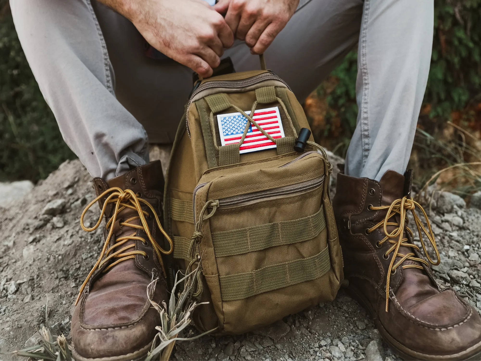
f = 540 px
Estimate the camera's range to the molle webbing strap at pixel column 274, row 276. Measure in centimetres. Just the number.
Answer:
59.8
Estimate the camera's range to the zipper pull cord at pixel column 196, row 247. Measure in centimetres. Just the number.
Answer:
59.8
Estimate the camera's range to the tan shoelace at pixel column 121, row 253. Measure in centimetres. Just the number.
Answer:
64.2
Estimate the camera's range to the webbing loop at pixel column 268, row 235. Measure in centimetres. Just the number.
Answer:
59.3
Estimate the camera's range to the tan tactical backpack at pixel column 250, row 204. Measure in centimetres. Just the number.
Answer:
58.9
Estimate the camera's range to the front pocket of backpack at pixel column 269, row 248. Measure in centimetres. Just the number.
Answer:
60.1
